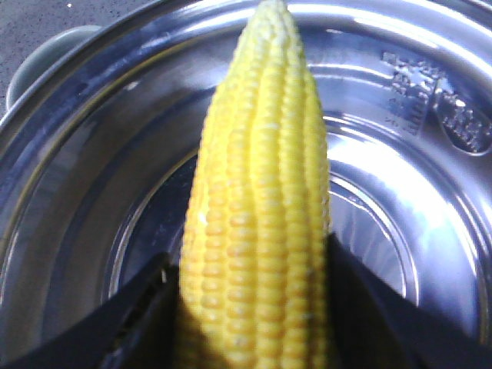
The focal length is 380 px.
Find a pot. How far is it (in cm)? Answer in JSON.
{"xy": [100, 140], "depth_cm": 18.2}
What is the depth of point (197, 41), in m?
0.178
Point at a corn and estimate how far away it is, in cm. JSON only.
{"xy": [251, 309], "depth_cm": 8.9}
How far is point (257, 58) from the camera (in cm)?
11.5
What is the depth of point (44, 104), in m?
0.166
